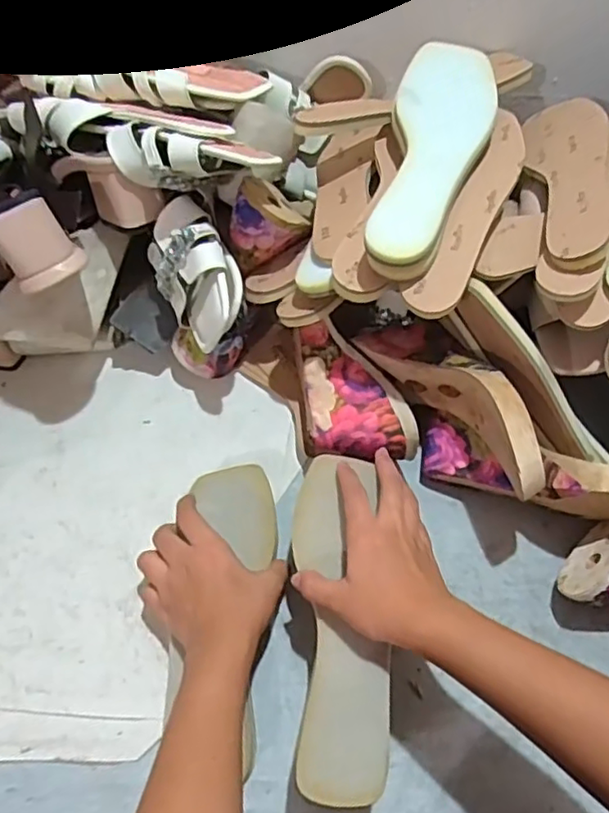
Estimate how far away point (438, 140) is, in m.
0.494
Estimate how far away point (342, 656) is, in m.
0.448
